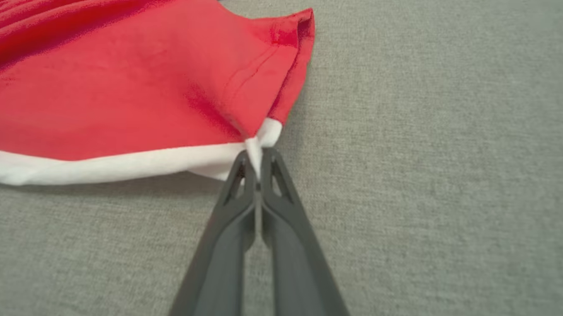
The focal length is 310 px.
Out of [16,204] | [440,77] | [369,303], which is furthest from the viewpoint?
[440,77]

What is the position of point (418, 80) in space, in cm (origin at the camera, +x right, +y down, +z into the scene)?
(7.5, -4.3, 17.7)

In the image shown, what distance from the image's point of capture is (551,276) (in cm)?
11.6

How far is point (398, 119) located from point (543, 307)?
8.8 cm

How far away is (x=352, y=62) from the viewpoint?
0.189 meters

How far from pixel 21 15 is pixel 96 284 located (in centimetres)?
23.2

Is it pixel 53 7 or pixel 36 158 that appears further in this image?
pixel 53 7

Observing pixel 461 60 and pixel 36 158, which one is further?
pixel 461 60

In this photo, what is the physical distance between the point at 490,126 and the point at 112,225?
0.178 metres

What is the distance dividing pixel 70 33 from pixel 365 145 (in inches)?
8.88

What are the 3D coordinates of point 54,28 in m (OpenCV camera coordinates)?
(-0.168, -0.096, 0.205)

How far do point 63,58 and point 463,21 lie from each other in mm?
278

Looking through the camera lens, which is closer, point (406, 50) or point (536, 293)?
point (536, 293)

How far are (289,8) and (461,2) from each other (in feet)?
0.422

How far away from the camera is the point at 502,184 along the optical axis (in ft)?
0.451

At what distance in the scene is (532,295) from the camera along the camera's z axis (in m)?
0.113

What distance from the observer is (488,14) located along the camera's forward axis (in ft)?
0.738

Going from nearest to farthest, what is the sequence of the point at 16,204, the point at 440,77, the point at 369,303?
the point at 369,303 < the point at 16,204 < the point at 440,77

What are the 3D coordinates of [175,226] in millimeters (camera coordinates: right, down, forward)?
(-43, 28, 127)

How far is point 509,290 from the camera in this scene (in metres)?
0.114

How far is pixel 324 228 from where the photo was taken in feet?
0.414

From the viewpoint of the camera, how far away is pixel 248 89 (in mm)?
146

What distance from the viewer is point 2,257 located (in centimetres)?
11.9
